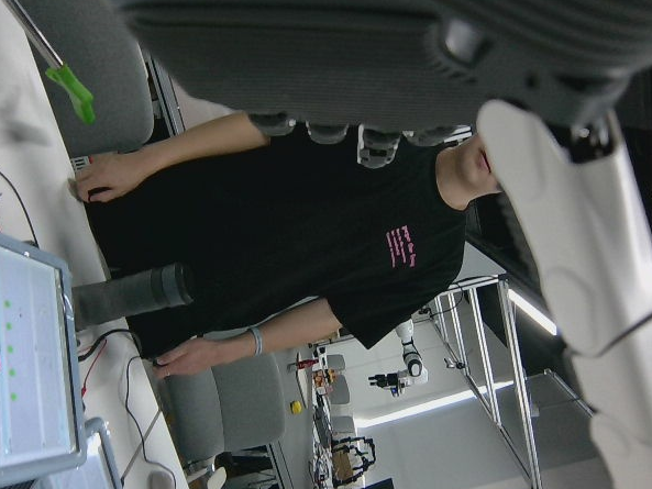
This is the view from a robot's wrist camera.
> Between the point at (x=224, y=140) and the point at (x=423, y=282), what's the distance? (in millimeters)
Approximately 630 millimeters.
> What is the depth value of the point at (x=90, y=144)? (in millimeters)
Approximately 1287 millimeters.
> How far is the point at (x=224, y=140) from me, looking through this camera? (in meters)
Approximately 1.198 meters.
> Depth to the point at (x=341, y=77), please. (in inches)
Approximately 3.9 inches.
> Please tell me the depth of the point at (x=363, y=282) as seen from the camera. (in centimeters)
Approximately 132.2 centimeters.
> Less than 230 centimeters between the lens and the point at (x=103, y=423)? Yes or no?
Yes.
